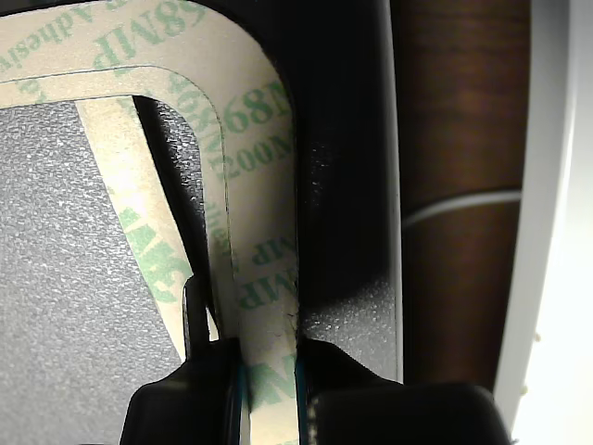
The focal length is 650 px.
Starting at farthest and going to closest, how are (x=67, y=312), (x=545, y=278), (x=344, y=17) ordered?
(x=545, y=278) > (x=67, y=312) > (x=344, y=17)

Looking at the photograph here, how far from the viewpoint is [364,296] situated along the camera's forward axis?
0.137 m

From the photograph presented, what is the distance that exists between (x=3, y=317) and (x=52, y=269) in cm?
2.3

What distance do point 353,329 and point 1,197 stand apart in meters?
0.083

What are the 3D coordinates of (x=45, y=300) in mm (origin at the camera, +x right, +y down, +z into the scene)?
(-60, 15, 135)

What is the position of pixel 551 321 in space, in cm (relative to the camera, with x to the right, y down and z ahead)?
(8.4, 2.9, 20.3)

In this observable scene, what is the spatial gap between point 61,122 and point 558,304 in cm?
16.4

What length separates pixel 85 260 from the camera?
0.129m

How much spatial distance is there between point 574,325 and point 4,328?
182 mm

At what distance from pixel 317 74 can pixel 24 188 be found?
6.3 cm

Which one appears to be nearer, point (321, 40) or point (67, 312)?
point (321, 40)

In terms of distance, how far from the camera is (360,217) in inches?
4.94

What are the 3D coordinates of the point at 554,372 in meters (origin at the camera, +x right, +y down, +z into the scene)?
(0.093, 0.051, 0.218)

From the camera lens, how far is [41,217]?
122 millimetres

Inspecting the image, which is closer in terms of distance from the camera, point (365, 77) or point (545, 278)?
point (365, 77)

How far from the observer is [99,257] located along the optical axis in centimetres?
12.8

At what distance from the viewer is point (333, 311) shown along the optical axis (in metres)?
0.139

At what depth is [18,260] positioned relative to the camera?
128 millimetres

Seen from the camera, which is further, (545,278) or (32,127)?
(545,278)

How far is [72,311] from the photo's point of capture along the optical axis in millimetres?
137

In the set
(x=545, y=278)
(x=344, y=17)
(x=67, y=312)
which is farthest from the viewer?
(x=545, y=278)

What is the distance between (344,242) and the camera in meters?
0.129
